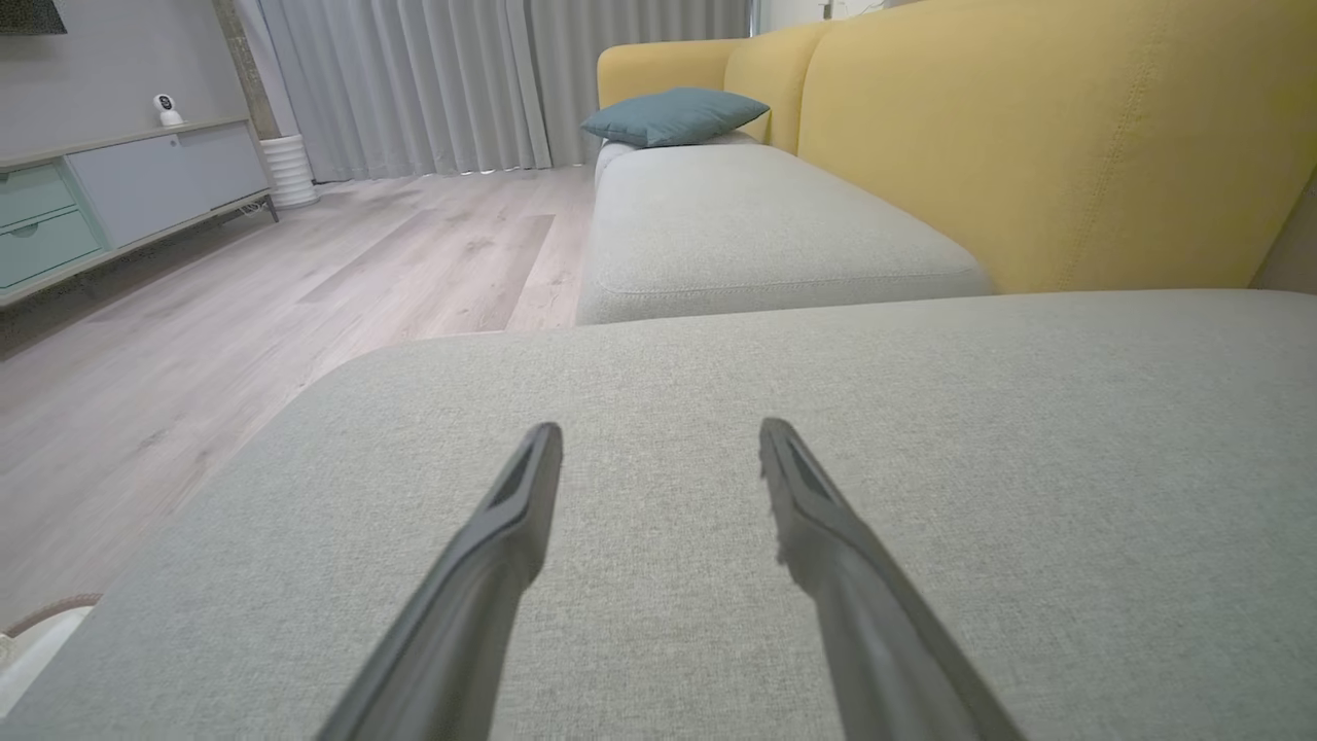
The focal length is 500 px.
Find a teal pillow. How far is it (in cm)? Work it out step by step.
Position in the image: (673, 114)
Opposite edges: (582, 124), (769, 110)
Size in pixels = sqrt((769 - 582)^2 + (124 - 110)^2) = 188 px
Physical size ≈ 65.3 cm
Depth = focal length * physical size / size in pixels = 500 * 65.3 / 188 = 173.7 cm
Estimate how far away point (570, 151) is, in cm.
351.0
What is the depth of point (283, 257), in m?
2.004
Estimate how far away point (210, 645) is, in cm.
22.0
